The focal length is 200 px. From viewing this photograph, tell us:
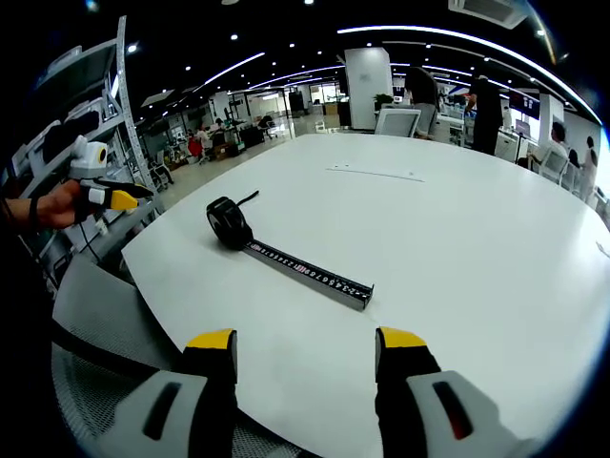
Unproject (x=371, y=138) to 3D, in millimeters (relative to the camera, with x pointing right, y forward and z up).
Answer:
(312, 886, 482)

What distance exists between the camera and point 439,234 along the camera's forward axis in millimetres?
297

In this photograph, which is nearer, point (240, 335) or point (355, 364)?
point (355, 364)

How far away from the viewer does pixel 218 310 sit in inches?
9.71

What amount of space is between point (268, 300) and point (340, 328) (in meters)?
0.102

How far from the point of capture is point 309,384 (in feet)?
0.527

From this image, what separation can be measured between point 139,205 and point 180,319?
1065mm

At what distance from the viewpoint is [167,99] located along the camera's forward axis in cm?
362.8

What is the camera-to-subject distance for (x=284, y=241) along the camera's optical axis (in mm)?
344

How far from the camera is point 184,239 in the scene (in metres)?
0.411

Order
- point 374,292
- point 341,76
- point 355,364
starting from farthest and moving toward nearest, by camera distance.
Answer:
point 341,76, point 374,292, point 355,364

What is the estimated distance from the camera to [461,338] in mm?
157

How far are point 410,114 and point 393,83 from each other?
5147 millimetres

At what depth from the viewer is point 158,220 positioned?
20.95 inches

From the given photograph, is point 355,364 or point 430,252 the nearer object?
point 355,364

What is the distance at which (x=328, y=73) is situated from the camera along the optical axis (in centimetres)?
463.8

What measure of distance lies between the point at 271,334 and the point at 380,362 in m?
0.163

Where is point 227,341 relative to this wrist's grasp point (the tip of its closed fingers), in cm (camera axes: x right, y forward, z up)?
(-4.4, -4.1, 0.9)

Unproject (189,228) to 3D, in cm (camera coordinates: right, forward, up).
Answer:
(-30.1, 44.5, 1.8)

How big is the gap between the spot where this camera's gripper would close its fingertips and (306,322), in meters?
0.103

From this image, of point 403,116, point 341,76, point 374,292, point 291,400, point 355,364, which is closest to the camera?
point 291,400

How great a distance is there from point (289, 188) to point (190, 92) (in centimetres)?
639.6

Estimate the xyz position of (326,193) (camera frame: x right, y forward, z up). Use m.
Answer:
(0.042, 0.465, 0.100)

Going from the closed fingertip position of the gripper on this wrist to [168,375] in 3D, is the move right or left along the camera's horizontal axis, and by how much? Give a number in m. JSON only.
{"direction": "left", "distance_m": 0.058}

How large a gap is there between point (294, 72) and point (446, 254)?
22.192 ft

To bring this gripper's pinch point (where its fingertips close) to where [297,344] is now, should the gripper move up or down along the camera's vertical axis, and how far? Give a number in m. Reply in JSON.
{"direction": "down", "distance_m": 0.058}
